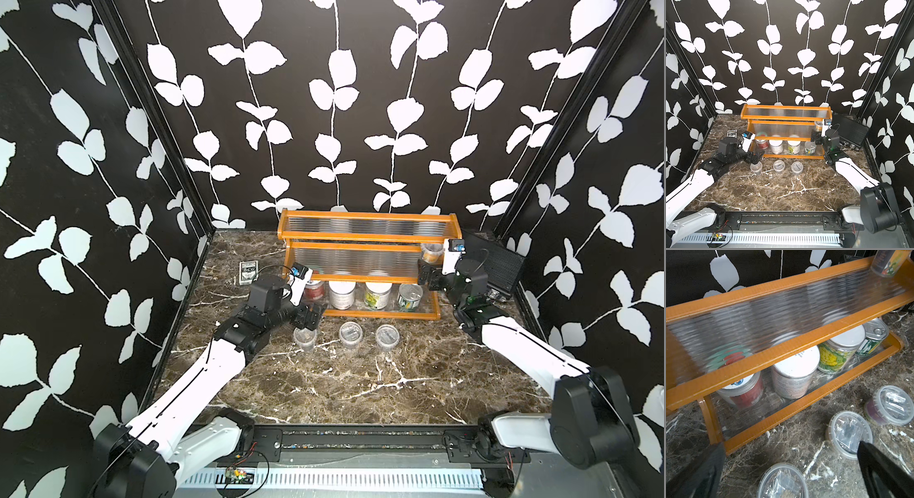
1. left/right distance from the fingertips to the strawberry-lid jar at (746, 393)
73 millimetres to the left
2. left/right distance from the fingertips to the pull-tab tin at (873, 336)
188 millimetres to the right
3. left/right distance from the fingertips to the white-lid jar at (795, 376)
6 millimetres to the right
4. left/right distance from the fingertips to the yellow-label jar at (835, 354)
86 millimetres to the right
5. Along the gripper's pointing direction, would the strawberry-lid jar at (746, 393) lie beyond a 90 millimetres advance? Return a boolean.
True
